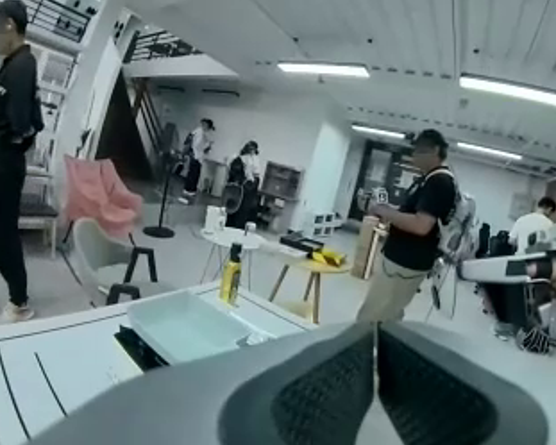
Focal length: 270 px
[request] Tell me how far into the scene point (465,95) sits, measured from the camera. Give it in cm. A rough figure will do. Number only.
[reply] 275
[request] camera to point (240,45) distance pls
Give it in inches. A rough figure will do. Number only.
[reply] 144
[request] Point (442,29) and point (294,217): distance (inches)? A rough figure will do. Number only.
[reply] 146
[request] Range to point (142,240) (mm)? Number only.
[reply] 3281
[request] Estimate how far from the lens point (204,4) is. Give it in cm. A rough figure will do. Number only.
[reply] 274
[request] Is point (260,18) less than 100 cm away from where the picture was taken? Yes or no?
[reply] No
